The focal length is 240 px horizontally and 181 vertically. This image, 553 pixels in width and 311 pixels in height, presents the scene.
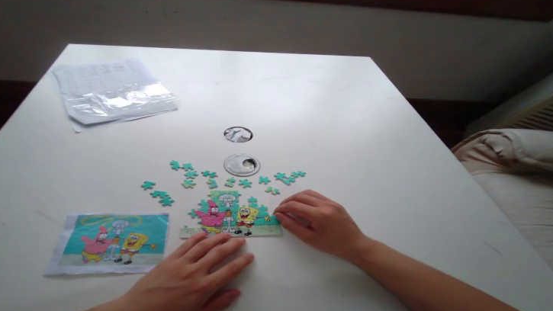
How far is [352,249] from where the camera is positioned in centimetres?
31.1

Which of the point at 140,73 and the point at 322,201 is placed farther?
the point at 140,73

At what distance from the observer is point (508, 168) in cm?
121.7

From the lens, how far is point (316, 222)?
0.314 metres

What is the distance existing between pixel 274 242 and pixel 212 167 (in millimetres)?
198

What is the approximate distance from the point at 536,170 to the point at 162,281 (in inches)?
59.53

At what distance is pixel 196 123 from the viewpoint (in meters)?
0.498

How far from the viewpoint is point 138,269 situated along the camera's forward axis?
10.64 inches

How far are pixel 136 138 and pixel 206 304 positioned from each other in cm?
38.9

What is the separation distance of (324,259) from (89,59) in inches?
32.26

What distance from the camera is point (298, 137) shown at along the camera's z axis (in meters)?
0.521

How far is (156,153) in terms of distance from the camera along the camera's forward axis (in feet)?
1.373

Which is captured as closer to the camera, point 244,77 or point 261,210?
point 261,210

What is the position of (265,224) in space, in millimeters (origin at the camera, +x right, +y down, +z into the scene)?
(-17, 141, 357)

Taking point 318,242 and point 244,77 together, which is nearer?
point 318,242

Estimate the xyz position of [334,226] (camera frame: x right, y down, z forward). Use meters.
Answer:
(0.074, 0.121, 0.312)

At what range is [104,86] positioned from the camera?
531mm

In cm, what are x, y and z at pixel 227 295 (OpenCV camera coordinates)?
(-5.7, 22.2, 25.6)

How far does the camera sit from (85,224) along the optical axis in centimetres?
29.7

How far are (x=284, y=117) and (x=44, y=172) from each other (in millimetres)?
487

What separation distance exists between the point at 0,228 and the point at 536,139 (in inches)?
67.87
